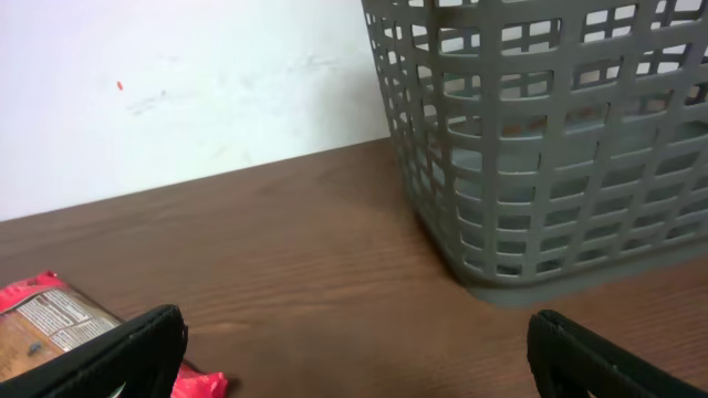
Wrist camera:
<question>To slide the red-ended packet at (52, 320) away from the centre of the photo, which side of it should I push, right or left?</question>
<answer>Right</answer>
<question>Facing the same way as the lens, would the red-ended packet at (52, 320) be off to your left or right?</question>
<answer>Left</answer>
